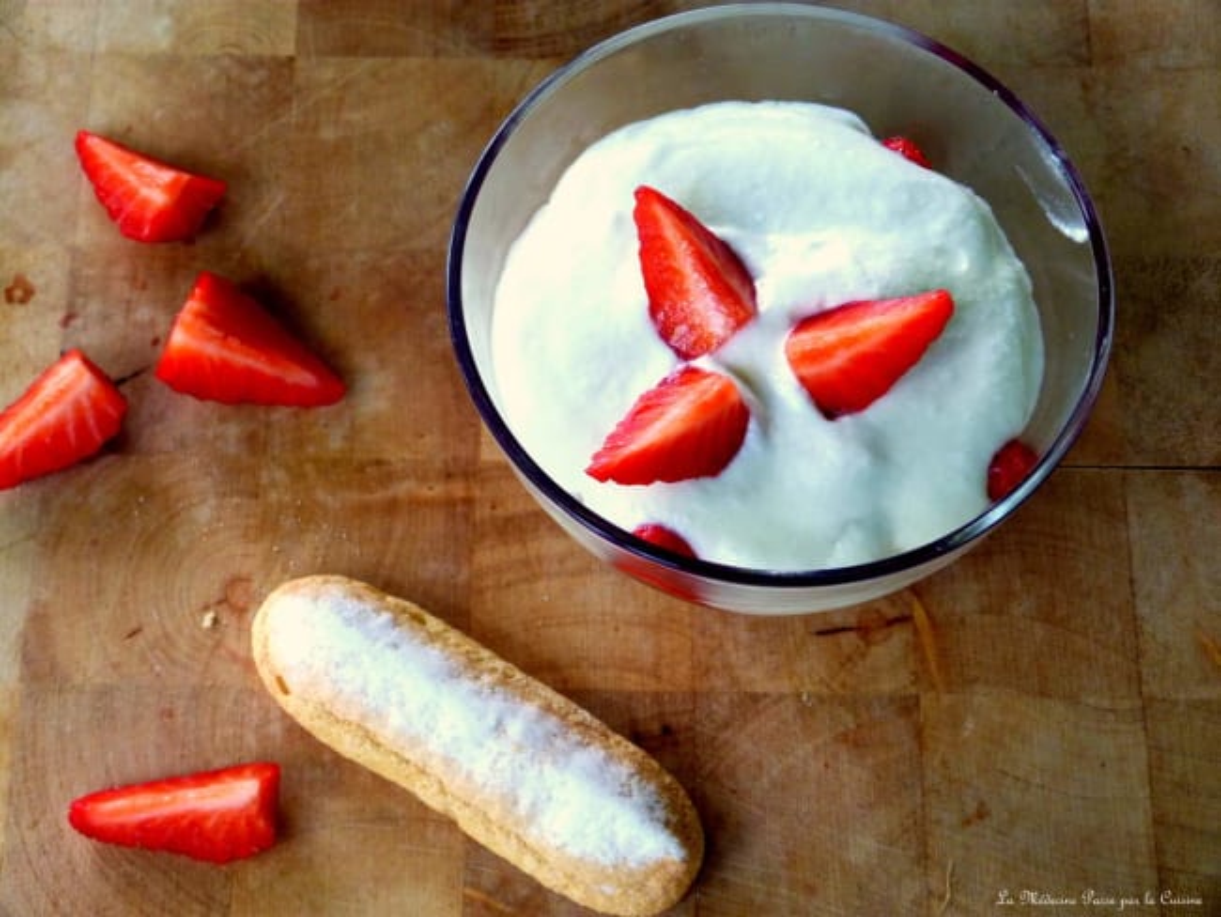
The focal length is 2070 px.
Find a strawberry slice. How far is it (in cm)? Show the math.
Position in the image: (188, 812)
Edge pixels: (68, 820), (277, 807)
Size in pixels = √((277 − 68)² + (820 − 807)²) = 209 px
Actual size ≈ 3.7 cm
Distance from the camera = focal length × actual size ÷ size in pixels = 2070 × 3.7 ÷ 209 = 36.6 cm
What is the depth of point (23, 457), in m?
0.38
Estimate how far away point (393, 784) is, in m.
0.37
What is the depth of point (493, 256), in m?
0.37
